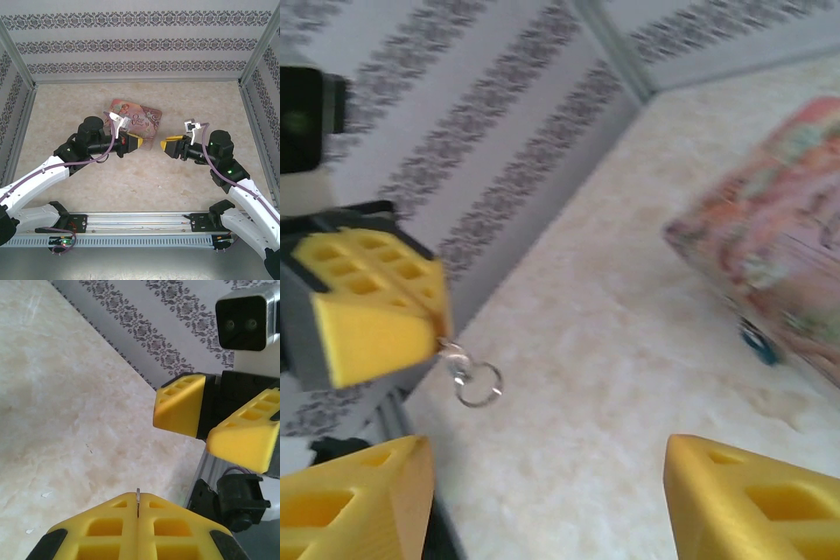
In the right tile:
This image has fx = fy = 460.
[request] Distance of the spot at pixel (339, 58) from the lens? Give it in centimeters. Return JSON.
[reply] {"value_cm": 66.1}
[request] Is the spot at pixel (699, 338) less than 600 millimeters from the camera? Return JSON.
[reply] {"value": true}
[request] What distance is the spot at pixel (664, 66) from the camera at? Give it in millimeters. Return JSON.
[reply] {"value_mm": 831}
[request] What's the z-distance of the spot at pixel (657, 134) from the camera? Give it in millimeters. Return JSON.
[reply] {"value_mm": 744}
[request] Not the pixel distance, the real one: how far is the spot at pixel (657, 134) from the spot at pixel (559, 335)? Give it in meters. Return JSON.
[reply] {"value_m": 0.382}
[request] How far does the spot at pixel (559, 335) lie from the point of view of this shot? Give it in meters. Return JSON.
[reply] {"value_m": 0.574}
